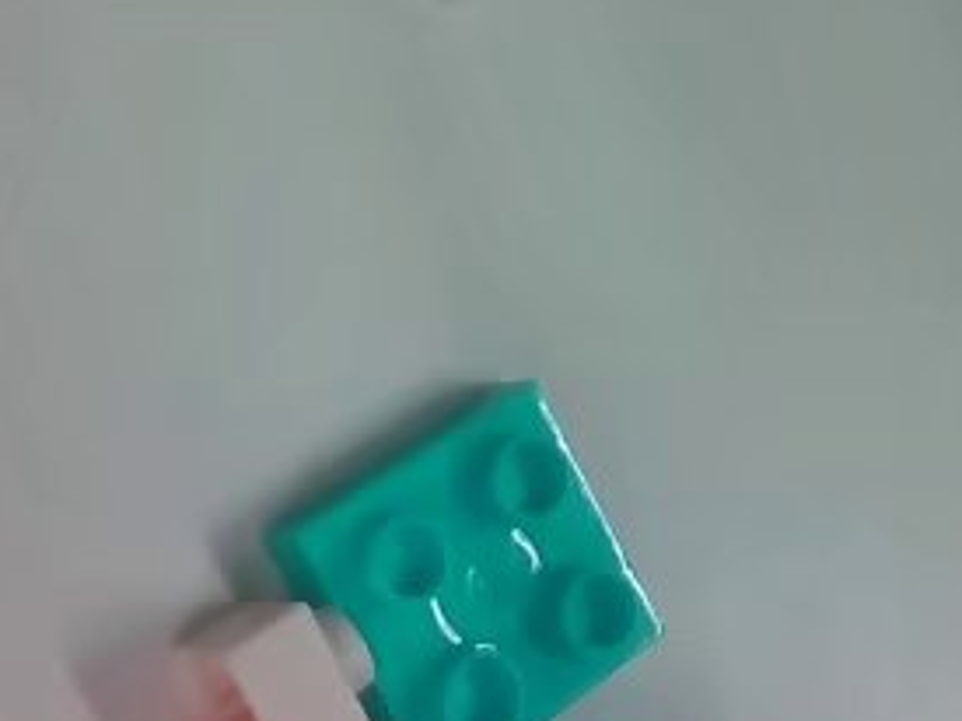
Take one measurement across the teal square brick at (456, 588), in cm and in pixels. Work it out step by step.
Real span: about 2.8 cm
Edge pixels: (371, 648), (592, 494)
Apparent span = sqrt((592 - 371)^2 + (648 - 494)^2) = 269 px
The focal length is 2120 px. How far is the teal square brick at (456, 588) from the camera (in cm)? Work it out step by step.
Depth = focal length * real span / apparent span = 2120 * 2.8 / 269 = 22.1 cm
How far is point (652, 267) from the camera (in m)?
0.238
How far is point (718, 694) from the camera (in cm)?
23.5
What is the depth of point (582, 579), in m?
0.216
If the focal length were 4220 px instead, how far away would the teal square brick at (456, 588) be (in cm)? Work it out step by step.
Depth = focal length * real span / apparent span = 4220 * 2.8 / 269 = 43.9 cm
